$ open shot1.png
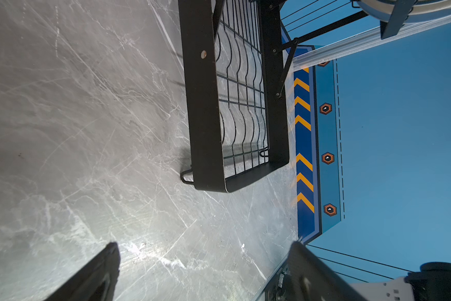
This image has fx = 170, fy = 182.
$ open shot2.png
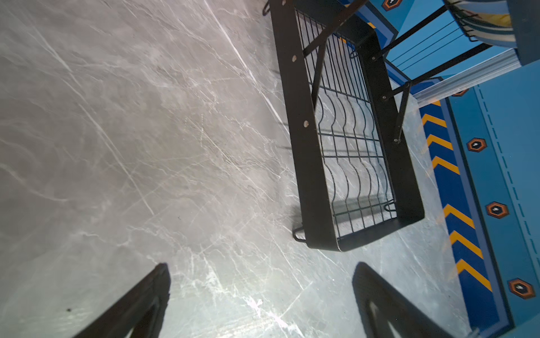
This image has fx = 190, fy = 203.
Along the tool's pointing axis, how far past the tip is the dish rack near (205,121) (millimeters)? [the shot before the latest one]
136 mm
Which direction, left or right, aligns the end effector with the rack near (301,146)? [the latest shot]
right
